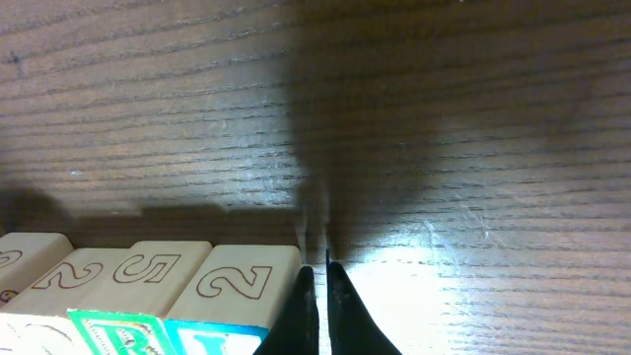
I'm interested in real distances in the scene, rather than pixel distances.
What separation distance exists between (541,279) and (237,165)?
0.301ft

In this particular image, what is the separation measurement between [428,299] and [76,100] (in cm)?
12.1

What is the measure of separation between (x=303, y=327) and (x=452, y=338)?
0.226ft

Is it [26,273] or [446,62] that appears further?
[26,273]

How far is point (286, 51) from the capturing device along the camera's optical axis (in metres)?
0.075

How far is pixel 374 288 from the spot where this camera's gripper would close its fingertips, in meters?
0.021

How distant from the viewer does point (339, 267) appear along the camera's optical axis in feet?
0.289

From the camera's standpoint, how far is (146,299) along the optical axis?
0.086 meters

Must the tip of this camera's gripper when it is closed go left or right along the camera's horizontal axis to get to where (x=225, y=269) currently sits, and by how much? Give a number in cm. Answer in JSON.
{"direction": "left", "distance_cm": 2.5}

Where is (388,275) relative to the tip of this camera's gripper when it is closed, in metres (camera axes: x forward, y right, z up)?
(0.004, 0.024, 0.004)

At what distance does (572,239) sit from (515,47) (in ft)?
0.172

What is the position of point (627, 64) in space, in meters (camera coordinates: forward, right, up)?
(0.063, 0.063, 0.022)

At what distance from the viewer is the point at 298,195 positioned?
0.092m

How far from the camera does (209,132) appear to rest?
0.089 metres

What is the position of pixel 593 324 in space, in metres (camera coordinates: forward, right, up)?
(0.092, 0.082, -0.043)

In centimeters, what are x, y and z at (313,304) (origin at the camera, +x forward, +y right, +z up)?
(7.1, 0.0, -2.8)

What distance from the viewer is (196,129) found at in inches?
3.48

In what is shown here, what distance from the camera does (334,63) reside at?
2.91 inches

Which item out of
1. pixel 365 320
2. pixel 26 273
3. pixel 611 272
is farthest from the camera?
pixel 26 273

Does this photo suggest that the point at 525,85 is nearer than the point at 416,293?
Yes

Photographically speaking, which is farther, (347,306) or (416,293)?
(416,293)

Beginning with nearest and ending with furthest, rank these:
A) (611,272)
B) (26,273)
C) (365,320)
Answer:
(365,320) < (611,272) < (26,273)

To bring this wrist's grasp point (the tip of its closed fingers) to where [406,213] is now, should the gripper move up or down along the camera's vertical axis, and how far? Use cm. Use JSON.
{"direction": "up", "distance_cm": 2.5}

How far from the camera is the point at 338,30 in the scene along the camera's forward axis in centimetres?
7.1

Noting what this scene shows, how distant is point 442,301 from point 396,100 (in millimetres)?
65

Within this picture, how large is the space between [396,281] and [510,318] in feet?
0.119

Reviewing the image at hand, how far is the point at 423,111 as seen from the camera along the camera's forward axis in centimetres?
7.5
